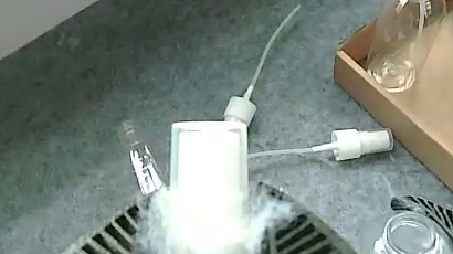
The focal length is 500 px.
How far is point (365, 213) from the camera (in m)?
0.368
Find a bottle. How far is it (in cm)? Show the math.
Location: (411, 17)
Opposite edges: (384, 4), (441, 22)
Size in pixels = √((441 - 384)² + (22 - 4)²) = 60 px
Actual size ≈ 4.0 cm
Depth = focal length · actual size / size in pixels = 500 · 4.0 / 60 = 33.3 cm
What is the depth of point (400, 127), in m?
0.373
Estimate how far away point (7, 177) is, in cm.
42.9
